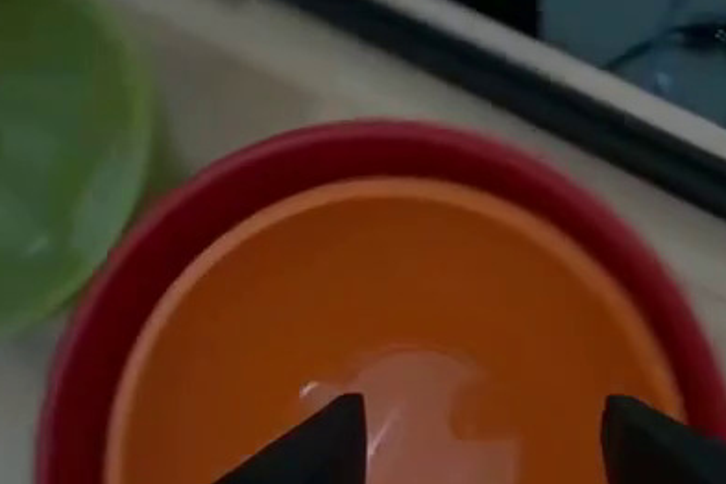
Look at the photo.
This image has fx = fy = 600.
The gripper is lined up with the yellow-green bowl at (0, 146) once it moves 0.27 m left and 0.03 m up.
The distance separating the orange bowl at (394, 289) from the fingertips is 0.16 m.
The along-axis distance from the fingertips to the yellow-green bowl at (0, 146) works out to 0.28 m.
